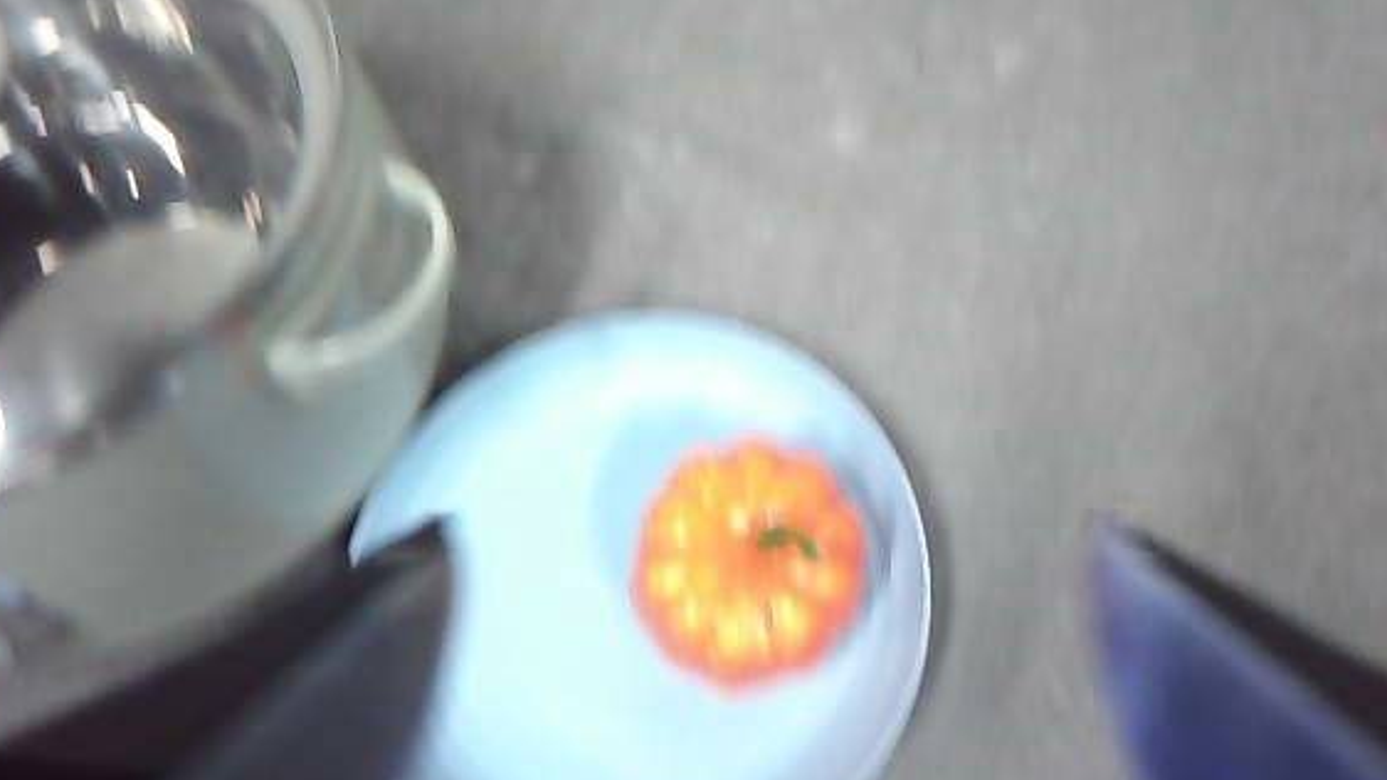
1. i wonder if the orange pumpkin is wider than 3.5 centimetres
Yes
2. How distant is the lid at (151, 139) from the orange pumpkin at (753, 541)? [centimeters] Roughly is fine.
About 29 centimetres
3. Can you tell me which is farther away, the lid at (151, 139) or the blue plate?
The lid
